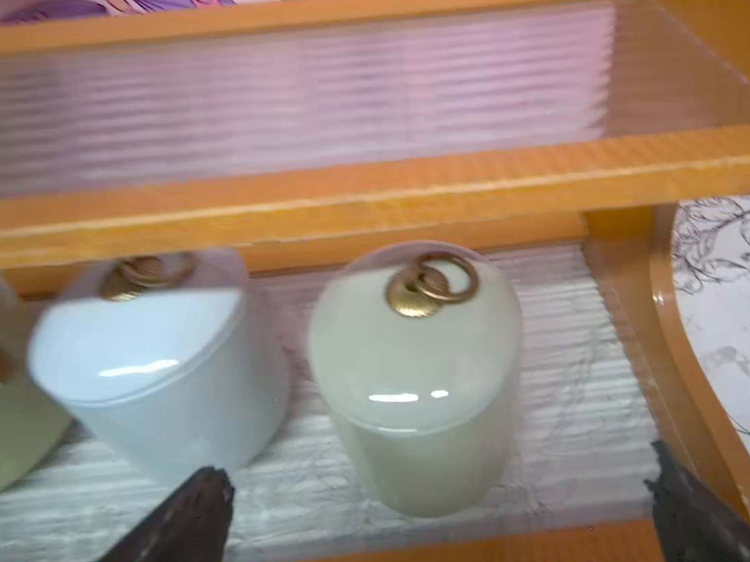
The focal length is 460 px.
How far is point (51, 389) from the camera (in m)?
0.15
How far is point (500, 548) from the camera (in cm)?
17.4
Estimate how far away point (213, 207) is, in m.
0.10
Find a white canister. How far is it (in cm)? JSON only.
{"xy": [414, 329], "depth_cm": 14.9}
